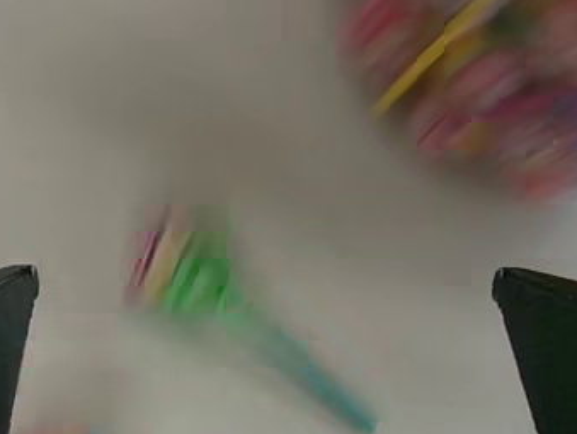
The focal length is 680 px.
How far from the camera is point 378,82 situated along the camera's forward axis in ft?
0.666

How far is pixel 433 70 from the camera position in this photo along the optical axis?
20.1 centimetres

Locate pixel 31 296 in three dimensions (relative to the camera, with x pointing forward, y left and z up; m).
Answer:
(0.094, 0.037, -0.012)

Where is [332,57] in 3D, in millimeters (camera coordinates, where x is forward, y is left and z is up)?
(198, -12, 46)

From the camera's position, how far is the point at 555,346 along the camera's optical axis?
0.089m

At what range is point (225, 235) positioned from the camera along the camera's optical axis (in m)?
0.167

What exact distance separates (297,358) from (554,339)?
8.6 cm

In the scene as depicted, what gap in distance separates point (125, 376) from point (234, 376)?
0.088 feet

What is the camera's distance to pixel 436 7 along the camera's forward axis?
0.623 ft

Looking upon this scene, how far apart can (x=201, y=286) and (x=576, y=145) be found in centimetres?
10.8

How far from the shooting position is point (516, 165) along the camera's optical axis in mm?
208

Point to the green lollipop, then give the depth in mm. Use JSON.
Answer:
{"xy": [191, 281], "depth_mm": 160}

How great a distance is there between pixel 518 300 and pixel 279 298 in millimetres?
78

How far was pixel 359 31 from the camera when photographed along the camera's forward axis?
205 mm

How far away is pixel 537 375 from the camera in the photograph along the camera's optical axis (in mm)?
94
